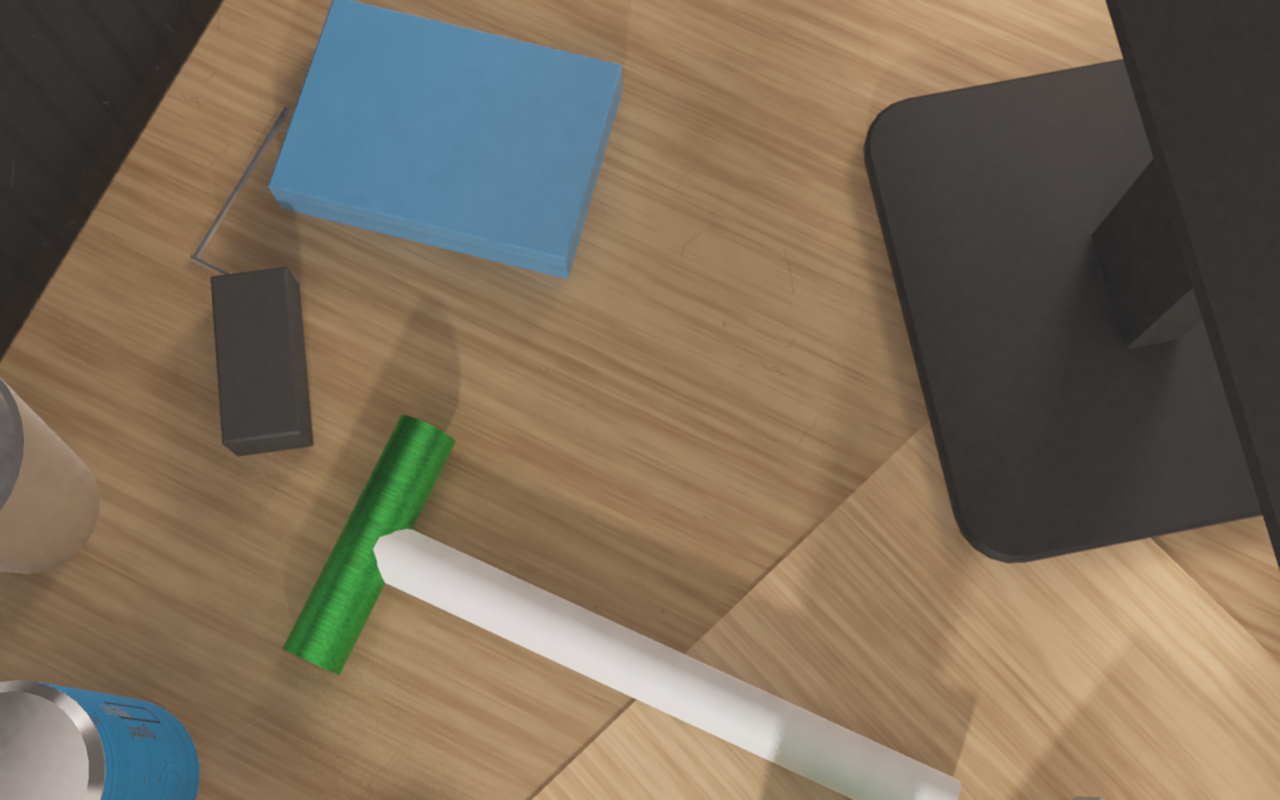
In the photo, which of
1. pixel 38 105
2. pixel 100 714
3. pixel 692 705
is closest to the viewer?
pixel 100 714

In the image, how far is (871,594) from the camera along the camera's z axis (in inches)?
25.37

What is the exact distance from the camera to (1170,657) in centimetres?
63.7

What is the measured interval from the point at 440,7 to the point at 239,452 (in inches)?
9.23

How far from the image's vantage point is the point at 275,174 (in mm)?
666

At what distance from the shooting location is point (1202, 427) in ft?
2.140

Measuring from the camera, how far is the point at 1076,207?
67.8cm

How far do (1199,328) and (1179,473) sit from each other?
67mm

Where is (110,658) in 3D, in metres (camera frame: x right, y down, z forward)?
(-0.227, 0.111, 0.641)

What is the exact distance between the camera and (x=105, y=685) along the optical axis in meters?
0.638

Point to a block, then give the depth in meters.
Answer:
(261,362), 0.645 meters

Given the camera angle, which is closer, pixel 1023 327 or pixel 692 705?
pixel 692 705

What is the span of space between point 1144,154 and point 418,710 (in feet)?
1.344

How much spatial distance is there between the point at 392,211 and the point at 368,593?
16.8 cm

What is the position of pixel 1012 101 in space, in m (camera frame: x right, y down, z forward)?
(0.172, -0.138, 0.691)

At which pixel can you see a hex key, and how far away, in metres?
(233, 196), 0.690 metres

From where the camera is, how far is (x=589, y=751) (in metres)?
0.628

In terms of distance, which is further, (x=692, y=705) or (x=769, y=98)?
(x=769, y=98)

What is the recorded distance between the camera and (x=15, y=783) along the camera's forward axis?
0.509m
